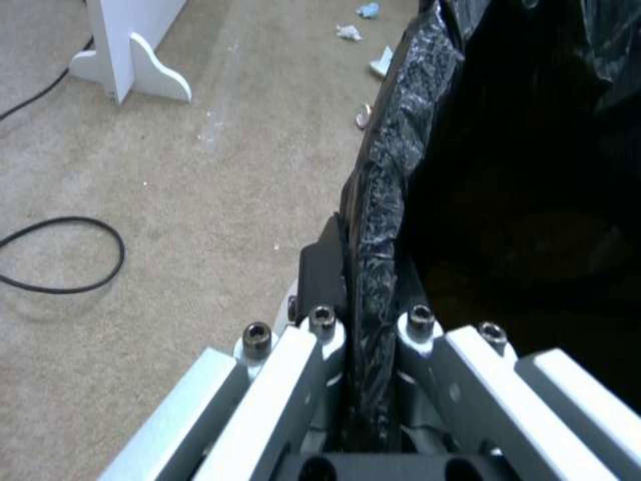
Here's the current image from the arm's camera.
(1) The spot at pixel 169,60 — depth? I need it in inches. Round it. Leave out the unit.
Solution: 38
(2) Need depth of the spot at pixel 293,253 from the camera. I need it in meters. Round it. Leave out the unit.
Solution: 0.65
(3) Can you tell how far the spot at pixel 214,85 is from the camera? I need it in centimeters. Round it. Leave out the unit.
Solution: 94
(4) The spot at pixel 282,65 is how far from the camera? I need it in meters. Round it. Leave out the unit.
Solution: 1.10
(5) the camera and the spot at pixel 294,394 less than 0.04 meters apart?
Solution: No
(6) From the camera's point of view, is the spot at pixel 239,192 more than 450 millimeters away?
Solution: Yes
